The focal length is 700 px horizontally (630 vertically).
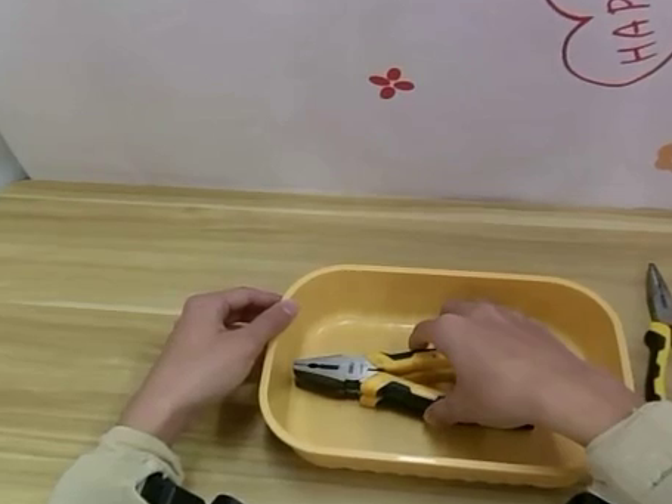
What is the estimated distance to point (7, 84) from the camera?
1.985ft

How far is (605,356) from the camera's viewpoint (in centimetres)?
54.1

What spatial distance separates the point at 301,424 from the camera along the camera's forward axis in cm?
51.7

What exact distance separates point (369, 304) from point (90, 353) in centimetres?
23.3

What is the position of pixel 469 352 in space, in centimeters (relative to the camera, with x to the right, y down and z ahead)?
(7.9, 6.6, 41.7)

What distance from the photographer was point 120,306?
0.607 meters

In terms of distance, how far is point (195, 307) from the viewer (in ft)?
1.575

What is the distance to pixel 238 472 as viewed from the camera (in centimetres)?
49.7

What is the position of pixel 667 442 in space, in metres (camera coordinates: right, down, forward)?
(0.159, 0.101, 0.336)

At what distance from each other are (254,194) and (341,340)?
0.217 metres

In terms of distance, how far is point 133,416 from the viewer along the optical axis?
0.423m

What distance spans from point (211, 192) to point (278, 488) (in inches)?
13.11

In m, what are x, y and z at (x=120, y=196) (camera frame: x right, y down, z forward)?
(-0.213, -0.061, 0.698)

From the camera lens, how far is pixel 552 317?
1.790 feet

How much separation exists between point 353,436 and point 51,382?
9.70 inches

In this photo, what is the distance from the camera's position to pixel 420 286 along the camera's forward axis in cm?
55.3
